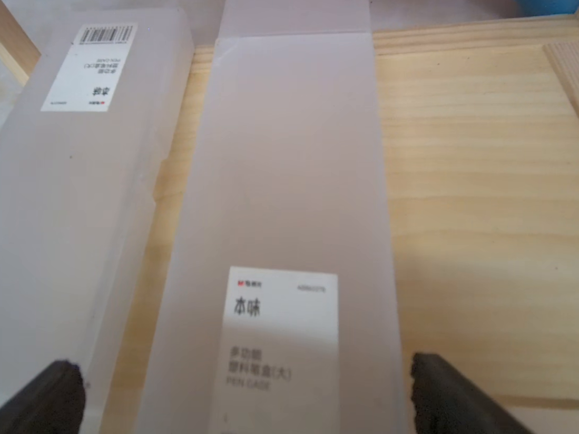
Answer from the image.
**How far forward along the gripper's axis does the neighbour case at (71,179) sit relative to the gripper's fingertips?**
about 0.068 meters

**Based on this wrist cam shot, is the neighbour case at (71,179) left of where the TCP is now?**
yes

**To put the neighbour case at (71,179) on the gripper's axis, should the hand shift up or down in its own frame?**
up

